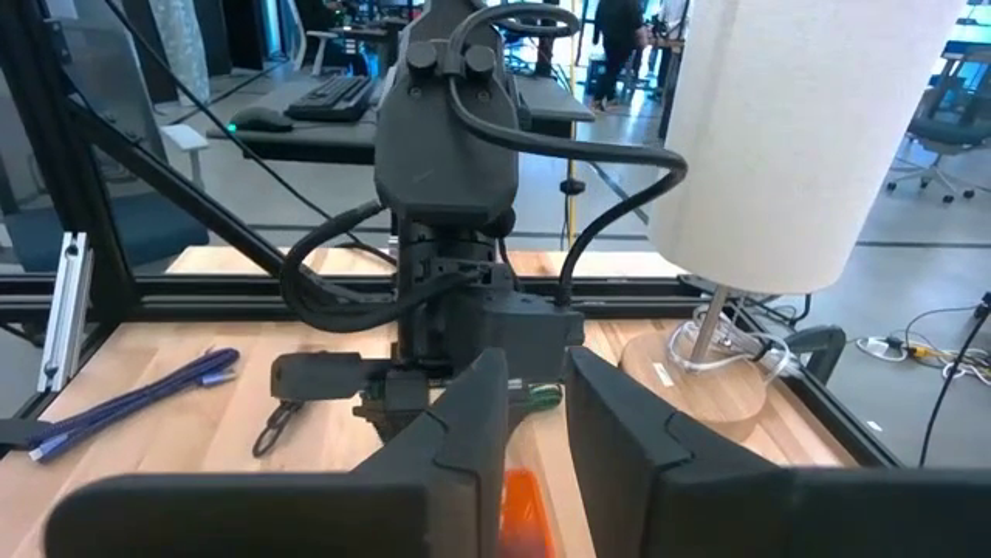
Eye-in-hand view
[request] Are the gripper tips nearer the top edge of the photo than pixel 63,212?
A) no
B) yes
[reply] A
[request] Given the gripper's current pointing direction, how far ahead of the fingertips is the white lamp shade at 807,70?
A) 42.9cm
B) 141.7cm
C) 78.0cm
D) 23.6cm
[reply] D
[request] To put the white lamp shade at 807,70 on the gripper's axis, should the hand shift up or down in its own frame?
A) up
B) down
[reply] A
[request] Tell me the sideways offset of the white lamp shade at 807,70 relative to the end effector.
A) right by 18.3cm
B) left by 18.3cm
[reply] A
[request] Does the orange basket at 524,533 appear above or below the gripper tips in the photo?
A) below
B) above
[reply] A
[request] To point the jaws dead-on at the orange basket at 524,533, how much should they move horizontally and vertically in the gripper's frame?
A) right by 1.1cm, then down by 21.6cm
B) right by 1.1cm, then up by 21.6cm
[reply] A
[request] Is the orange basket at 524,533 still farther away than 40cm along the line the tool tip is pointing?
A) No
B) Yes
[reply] A
